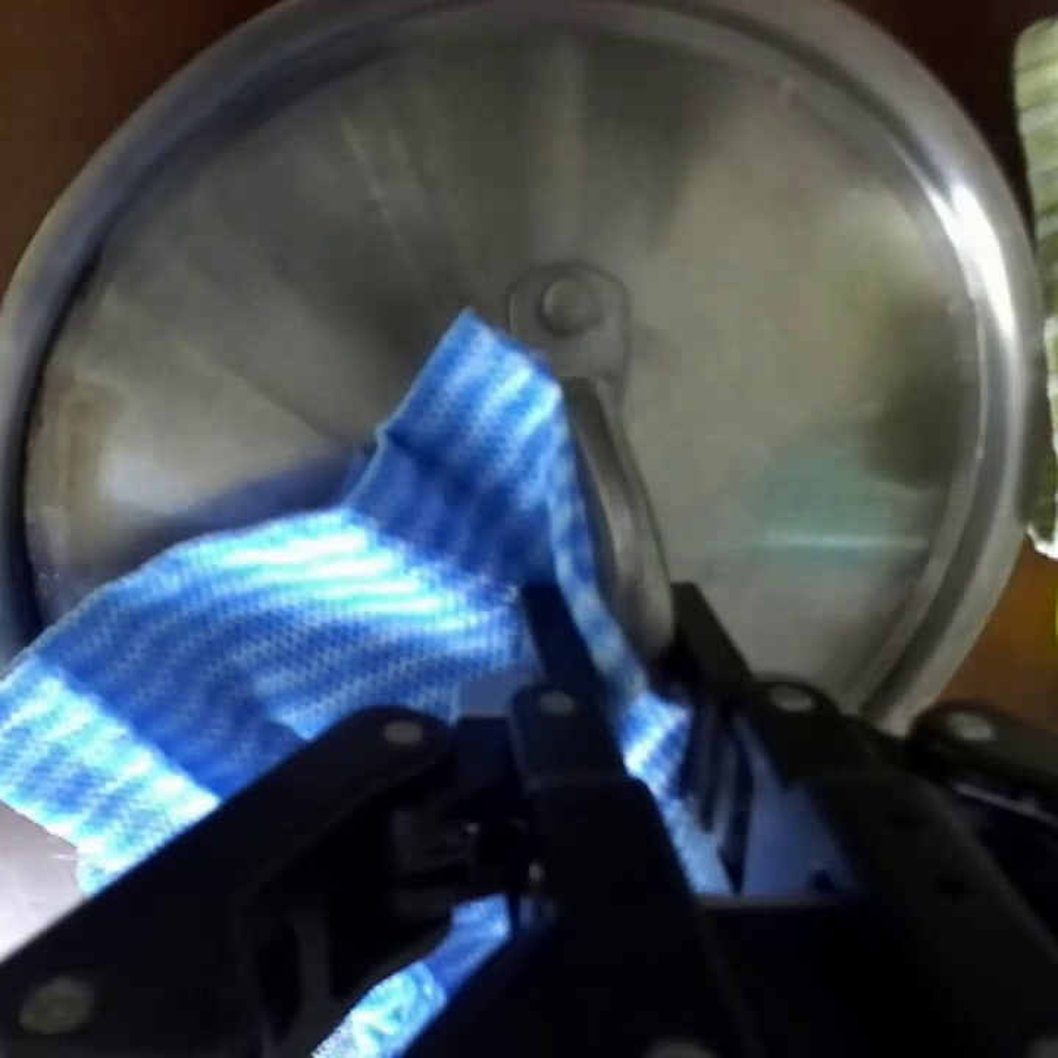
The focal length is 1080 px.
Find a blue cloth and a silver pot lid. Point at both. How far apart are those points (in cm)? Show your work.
Blue cloth: at (394, 578), depth ≈ 17.6 cm
Silver pot lid: at (407, 152), depth ≈ 19.4 cm
Offset in the image plane ≈ 7.6 cm
Depth offset = 19.4 - 17.6 = 1.8 cm
Distance = sqrt(offset in the image plane^2 + depth offset^2) = sqrt(7.6^2 + 1.8^2) = 7.8 cm
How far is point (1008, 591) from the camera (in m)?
0.275
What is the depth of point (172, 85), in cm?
18.2
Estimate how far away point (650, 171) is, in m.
0.199
